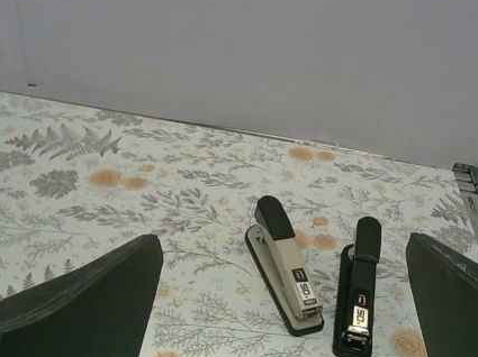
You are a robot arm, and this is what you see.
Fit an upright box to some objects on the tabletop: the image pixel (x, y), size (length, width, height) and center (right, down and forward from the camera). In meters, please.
1. black stapler: [271, 243]; [0.147, 0.033, 0.059]; [0.044, 0.088, 0.460] m

